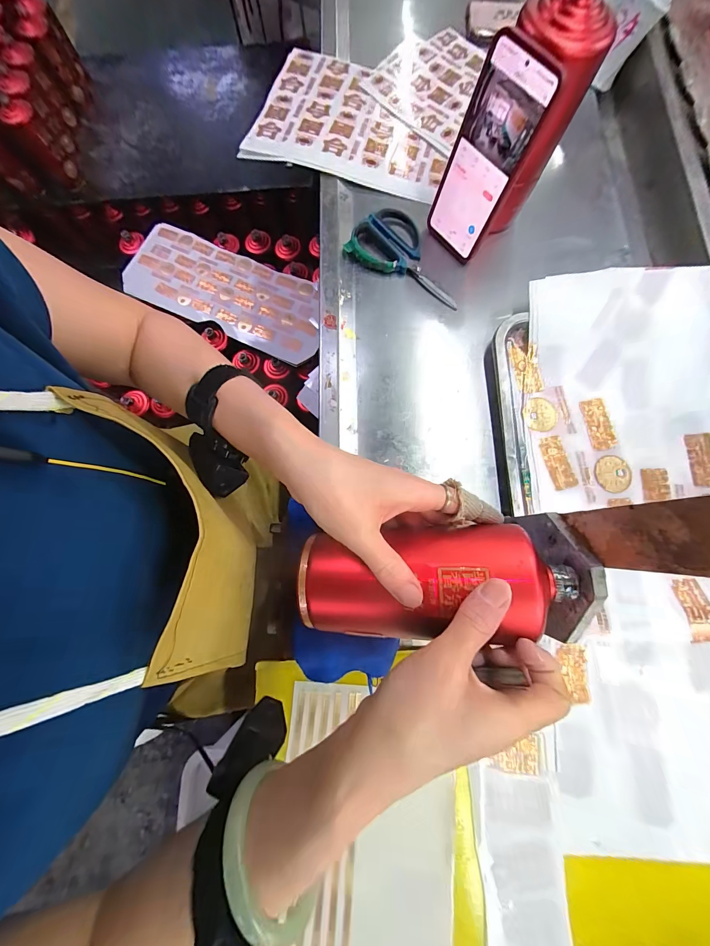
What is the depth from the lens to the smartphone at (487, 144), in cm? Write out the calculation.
Edges: (535, 46), (439, 241)
Physical size across the view ≈ 23.6 cm
Size in pixels = √((535 - 439)² + (241 - 46)²) = 217 px
Focal length ≈ 320 px
Distance = focal length · physical size / size in pixels = 320 · 23.6 / 217 = 34.8 cm
